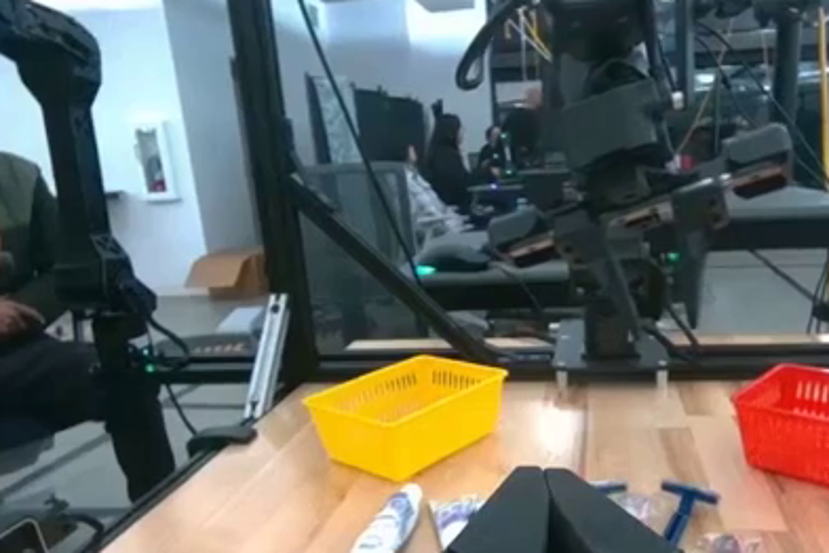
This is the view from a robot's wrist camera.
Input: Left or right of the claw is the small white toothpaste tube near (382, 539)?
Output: Left, no doubt.
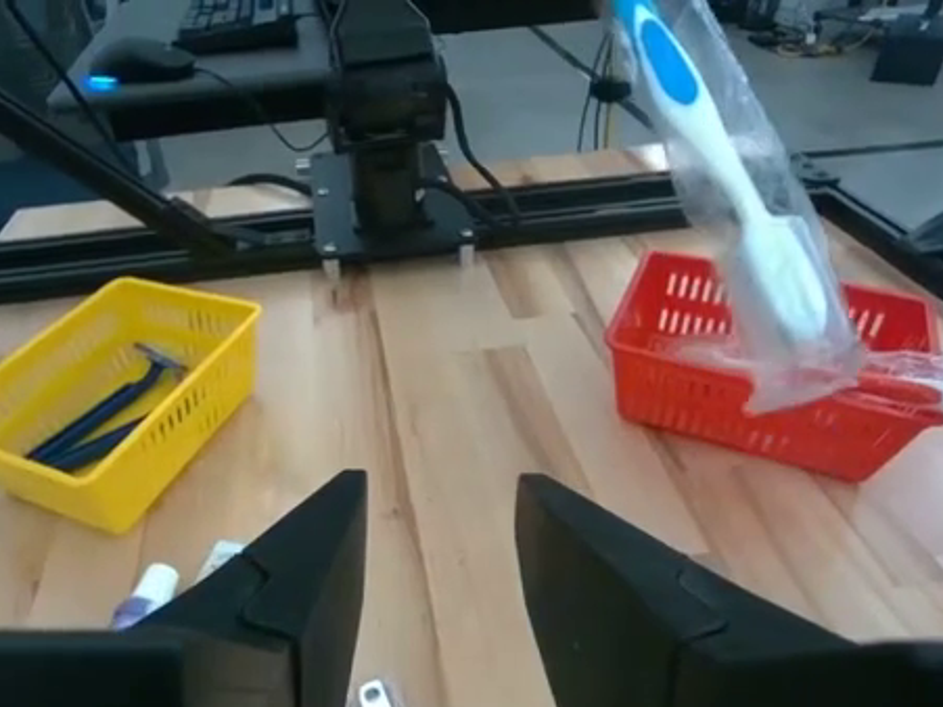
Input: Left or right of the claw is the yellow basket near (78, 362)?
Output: Left, no doubt.
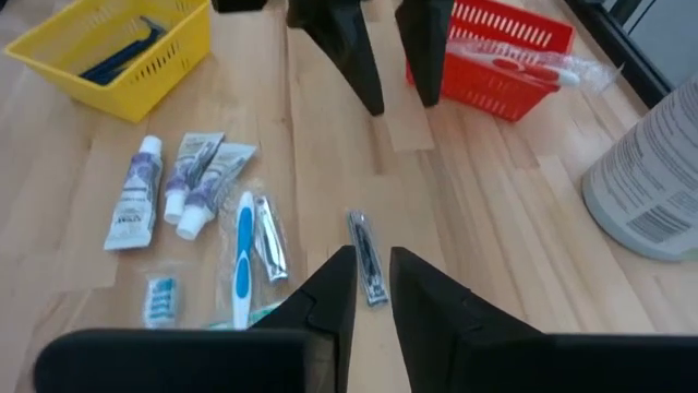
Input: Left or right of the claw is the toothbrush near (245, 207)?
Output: Left, no doubt.
